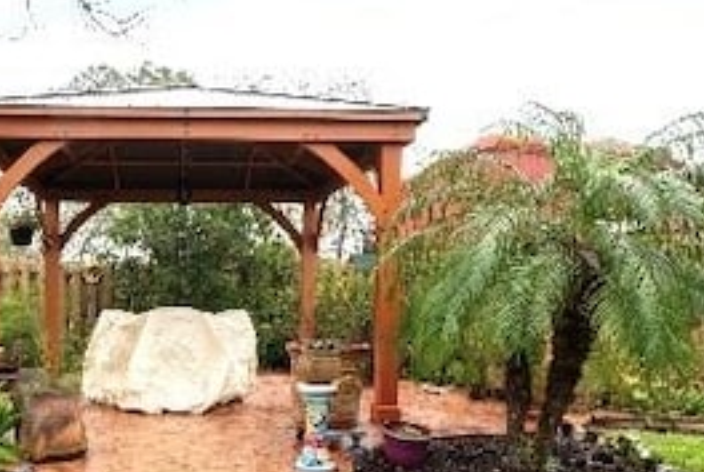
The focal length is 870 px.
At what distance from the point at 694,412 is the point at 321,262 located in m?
5.34

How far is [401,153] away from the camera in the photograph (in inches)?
265

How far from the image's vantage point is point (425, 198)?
518 centimetres

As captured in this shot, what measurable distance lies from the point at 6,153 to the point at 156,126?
1.83 metres

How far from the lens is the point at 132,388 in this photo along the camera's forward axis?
7.13m

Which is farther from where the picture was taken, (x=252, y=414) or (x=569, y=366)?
(x=252, y=414)

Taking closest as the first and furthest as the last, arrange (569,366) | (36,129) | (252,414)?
(569,366), (36,129), (252,414)

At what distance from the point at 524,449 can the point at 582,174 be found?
5.63 ft

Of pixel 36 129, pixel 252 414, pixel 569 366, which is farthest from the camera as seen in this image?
pixel 252 414

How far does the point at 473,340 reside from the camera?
4532 millimetres

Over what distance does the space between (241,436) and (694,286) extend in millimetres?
3197

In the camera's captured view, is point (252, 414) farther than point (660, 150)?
Yes

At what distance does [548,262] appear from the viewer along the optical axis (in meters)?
4.48

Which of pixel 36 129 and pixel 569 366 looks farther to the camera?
pixel 36 129

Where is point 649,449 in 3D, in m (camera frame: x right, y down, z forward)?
(2.08, 1.55, 6.58)

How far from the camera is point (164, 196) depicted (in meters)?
9.81

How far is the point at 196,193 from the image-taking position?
32.4ft

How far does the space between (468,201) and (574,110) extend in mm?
749

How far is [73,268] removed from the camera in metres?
11.6

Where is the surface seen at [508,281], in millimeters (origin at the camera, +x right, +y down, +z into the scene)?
(731, 233, 4431)

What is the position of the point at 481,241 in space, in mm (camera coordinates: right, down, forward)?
(614, 39, 4511)

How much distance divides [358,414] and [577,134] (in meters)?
2.98

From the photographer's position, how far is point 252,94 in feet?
23.3
